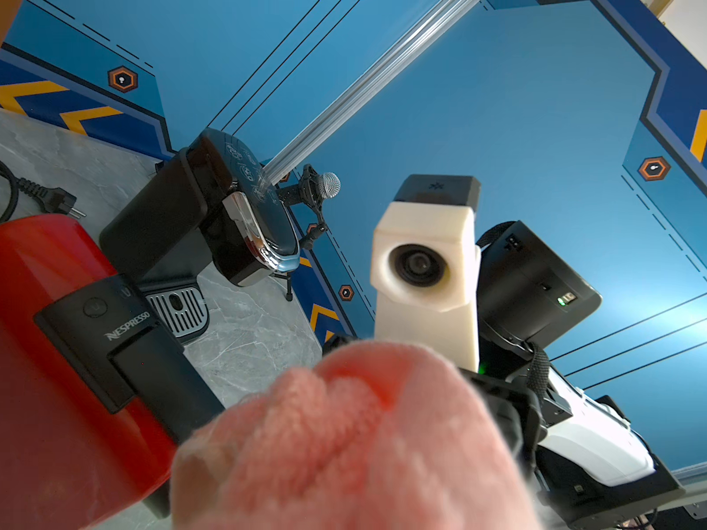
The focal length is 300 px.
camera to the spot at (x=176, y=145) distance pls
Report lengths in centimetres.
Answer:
63.3 centimetres.
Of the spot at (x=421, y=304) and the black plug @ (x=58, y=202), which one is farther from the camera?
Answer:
The black plug @ (x=58, y=202).
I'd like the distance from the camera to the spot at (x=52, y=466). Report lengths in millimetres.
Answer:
170 millimetres.
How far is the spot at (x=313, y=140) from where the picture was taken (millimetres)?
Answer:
844 millimetres.
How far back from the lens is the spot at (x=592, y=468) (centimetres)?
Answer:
26.4 centimetres.
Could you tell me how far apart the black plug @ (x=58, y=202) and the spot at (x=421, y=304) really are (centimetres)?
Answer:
48.3 centimetres.
